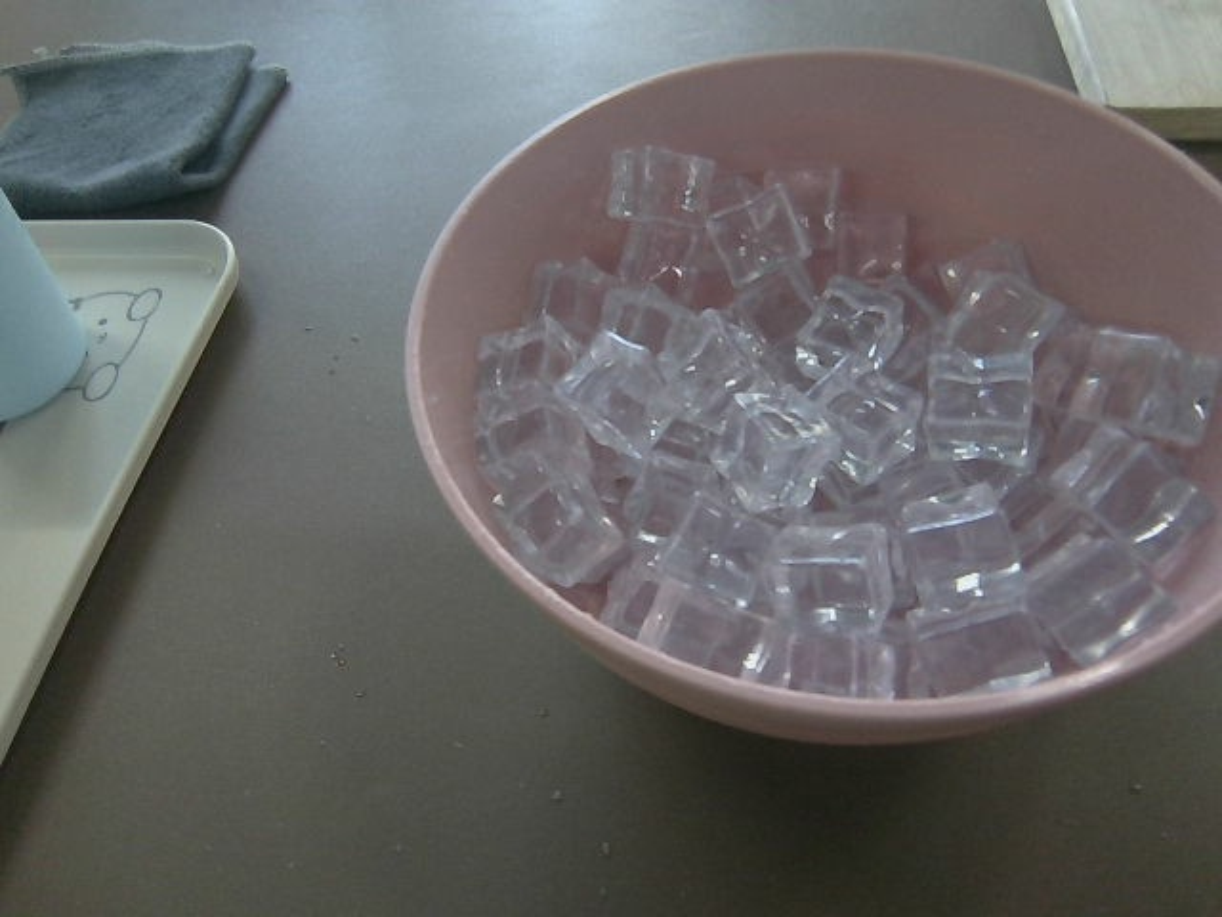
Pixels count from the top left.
(1) Could you tell me the width of the ice located at (757,237)?
Solution: 1.0 in.
(2) How far is the ice located at (757,237) from me, looking through this camera?
Solution: 10.3 in.
